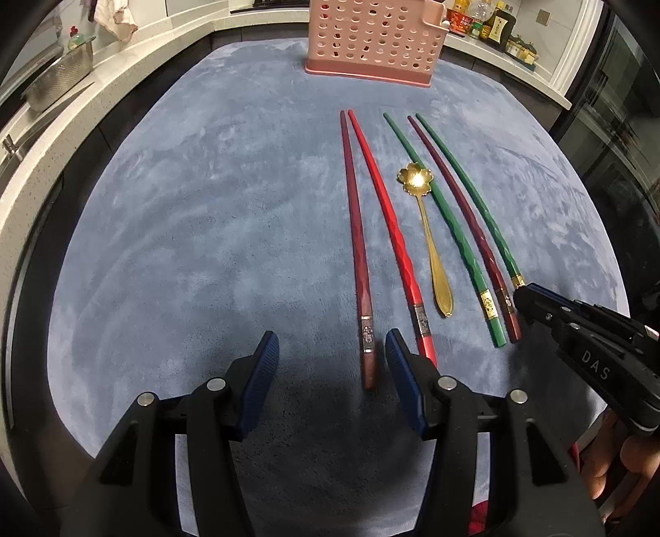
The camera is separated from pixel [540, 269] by 16.5 centimeters.
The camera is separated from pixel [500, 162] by 22.2 centimeters.
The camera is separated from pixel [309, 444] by 10.8 centimeters.
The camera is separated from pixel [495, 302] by 14.9 centimeters.
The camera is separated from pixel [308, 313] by 13.8 centimeters.
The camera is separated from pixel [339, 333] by 13.5 centimeters.
